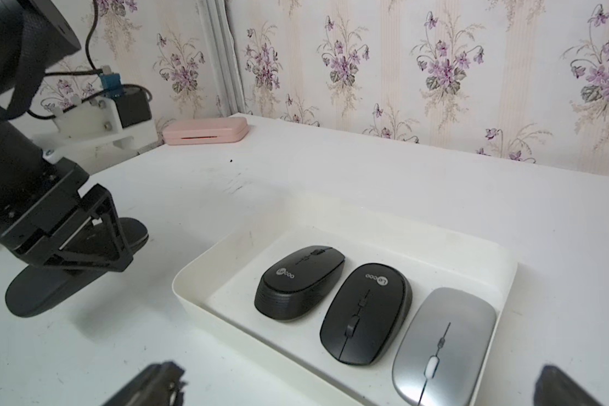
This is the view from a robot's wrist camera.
<question>I'd like to know which is nearer the camera: the silver mouse at (441, 353) or the shallow white tray at (441, 257).</question>
<answer>The silver mouse</answer>
<question>Do you know how wide the slim black mouse at (367, 311) is?</question>
<answer>57 millimetres</answer>
<question>Please tell me how long the slim black mouse at (367, 311) is.</question>
<answer>87 millimetres</answer>
